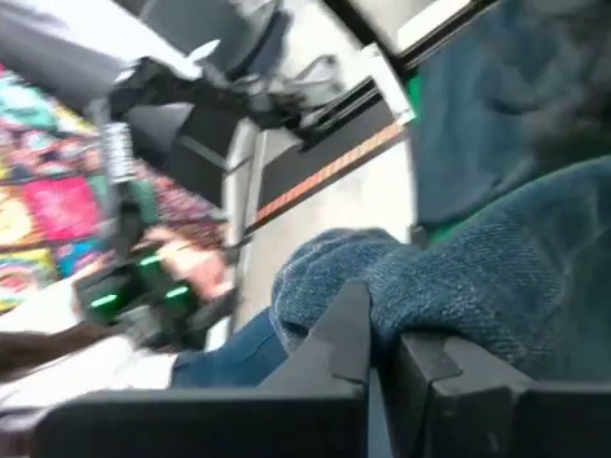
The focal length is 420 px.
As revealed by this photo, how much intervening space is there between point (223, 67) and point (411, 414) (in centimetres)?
290.1

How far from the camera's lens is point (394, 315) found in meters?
0.081

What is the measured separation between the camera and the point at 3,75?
2212 mm

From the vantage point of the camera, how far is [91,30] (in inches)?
103.22

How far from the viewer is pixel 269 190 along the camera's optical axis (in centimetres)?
284.8

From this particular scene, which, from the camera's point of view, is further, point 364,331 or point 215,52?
point 215,52

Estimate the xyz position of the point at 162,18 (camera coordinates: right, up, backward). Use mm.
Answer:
(-919, 1360, -2765)

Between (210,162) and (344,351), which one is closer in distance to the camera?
(344,351)

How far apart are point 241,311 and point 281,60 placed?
5.576 feet

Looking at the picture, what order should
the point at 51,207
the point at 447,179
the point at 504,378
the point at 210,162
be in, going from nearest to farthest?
the point at 504,378
the point at 447,179
the point at 51,207
the point at 210,162

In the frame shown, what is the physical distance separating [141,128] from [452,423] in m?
3.040

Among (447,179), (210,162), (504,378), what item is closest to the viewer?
(504,378)

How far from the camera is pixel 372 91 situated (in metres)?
0.830

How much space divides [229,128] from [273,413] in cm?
361.7

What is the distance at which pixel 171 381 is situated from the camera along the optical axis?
2.425ft

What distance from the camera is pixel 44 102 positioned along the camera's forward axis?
7.485ft

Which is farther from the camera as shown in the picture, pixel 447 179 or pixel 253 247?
pixel 253 247

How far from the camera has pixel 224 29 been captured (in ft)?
9.240

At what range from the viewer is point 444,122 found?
59.2 cm

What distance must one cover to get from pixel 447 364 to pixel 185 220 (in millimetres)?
2624

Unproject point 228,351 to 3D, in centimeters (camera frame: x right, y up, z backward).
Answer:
(-15.1, -24.3, -84.6)

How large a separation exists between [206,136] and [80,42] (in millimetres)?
1008

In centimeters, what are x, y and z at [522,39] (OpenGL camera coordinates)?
(28.0, 24.5, -51.9)
